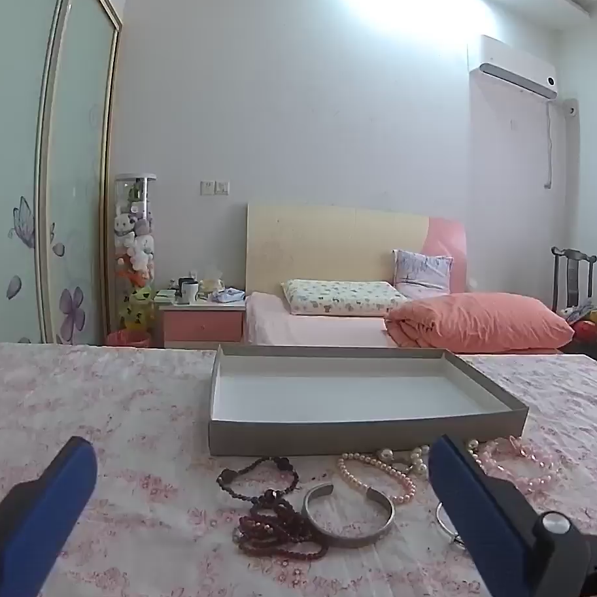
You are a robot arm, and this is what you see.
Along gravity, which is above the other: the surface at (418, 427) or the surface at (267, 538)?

the surface at (418, 427)

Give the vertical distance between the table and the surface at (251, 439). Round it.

0.02 metres

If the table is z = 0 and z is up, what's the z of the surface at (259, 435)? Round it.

0.02 metres

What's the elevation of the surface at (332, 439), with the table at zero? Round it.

0.02 metres

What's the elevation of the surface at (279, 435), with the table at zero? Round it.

0.02 metres

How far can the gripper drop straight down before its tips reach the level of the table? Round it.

0.13 metres

